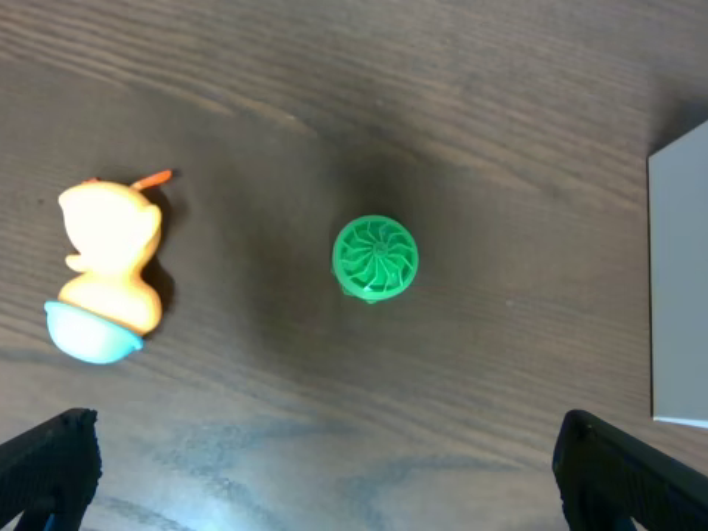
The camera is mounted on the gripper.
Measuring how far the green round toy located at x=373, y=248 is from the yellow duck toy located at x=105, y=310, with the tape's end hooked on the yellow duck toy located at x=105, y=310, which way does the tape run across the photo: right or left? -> right
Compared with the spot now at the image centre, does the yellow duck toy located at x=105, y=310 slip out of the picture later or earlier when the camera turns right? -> earlier
